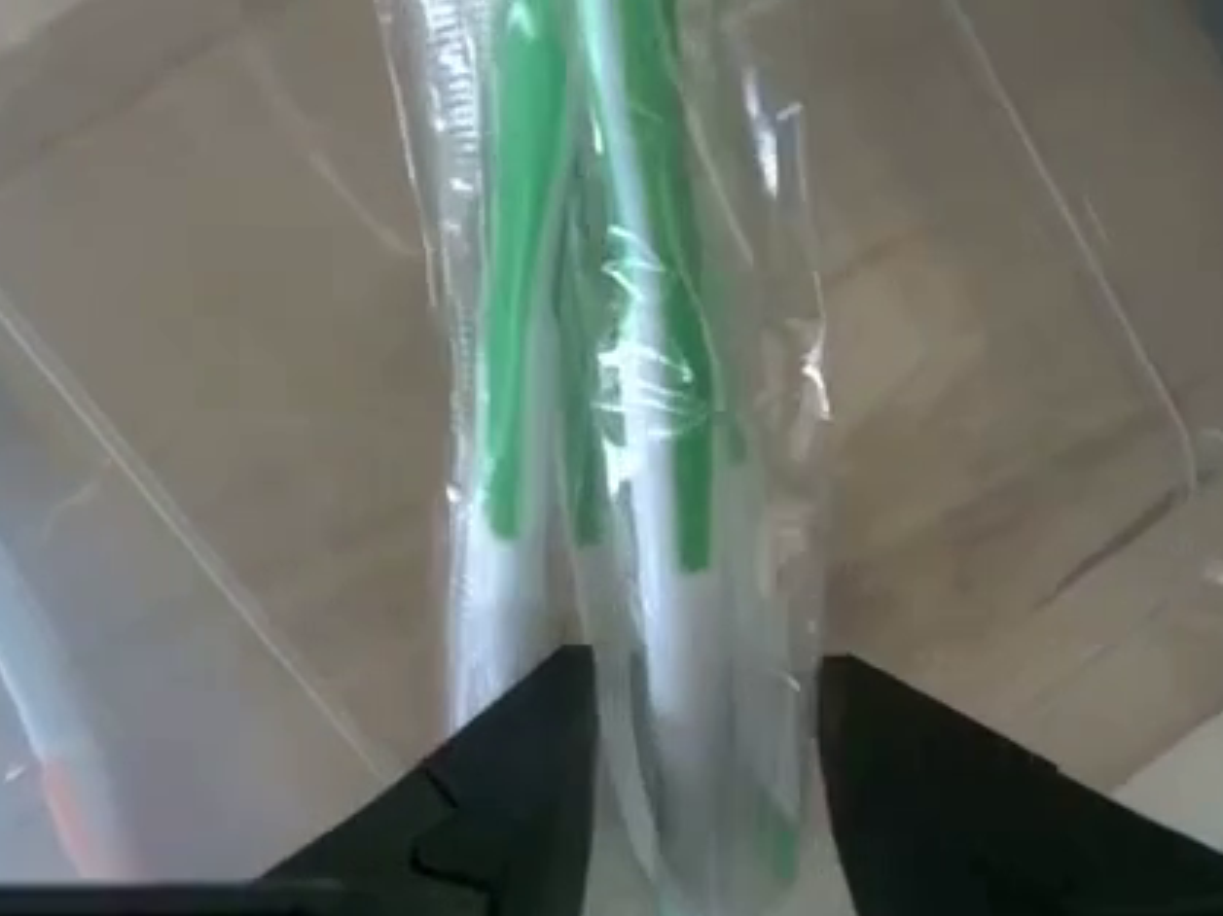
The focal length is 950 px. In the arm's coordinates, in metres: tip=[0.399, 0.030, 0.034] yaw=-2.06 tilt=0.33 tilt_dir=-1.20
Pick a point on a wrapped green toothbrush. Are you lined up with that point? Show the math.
Wrapped green toothbrush: pixel (614, 427)
Going straight down, the gripper lands at: (690, 673)
Gap right in the image ≈ -0.009 m
Gap up in the image ≈ 0.030 m
Image right, in the arm's axes = (cos(yaw), sin(yaw)) = (cos(-2.06), sin(-2.06)) = (-0.470, -0.883)
Image up, in the arm's axes = (-sin(yaw), cos(yaw)) = (0.883, -0.470)
Move = gap right × image right + gap up × image up = -0.009 × (-0.470, -0.883) + 0.030 × (0.883, -0.470) = (0.031, -0.006) m
Target = tip + move = (0.399, 0.030) + (0.031, -0.006) = (0.430, 0.024) m
Length of the move = √(0.031² + (-0.006)²) = 0.032 m
Lined up (within 0.02 m)? 0.032 ≥ 0.02, so no
